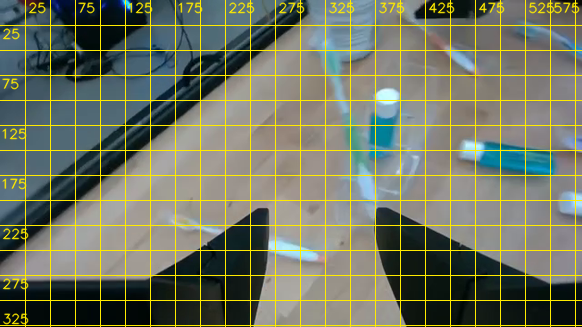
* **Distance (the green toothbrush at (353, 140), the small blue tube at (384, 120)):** 5 cm
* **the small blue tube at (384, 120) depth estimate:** 30 cm
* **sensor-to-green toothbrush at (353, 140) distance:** 27 cm
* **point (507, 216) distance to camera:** 30 cm
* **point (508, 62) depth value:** 42 cm
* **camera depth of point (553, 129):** 35 cm
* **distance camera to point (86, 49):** 204 cm
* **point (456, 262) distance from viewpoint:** 6 cm
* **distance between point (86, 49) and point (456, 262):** 261 cm
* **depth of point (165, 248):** 33 cm
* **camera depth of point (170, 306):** 4 cm
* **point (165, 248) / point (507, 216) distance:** 37 cm
